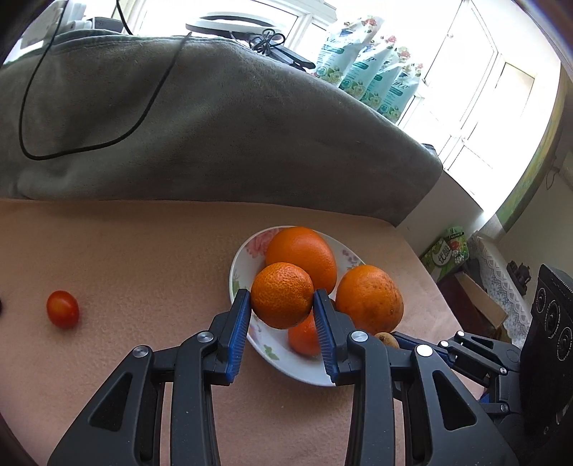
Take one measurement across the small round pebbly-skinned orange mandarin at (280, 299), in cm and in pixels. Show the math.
Actual size: about 3.6 cm
Edge pixels: (276, 328), (286, 262)
Apparent size = sqrt((286 - 276)^2 + (328 - 262)^2) = 67 px
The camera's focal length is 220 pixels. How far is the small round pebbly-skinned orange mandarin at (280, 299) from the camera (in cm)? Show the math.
Distance = focal length * actual size / apparent size = 220 * 3.6 / 67 = 11.8 cm
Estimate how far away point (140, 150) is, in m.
0.164
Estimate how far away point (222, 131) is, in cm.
18.5
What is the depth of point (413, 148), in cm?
30.1
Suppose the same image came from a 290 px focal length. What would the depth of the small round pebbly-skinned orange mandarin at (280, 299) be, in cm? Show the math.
Distance = focal length * actual size / apparent size = 290 * 3.6 / 67 = 15.6 cm
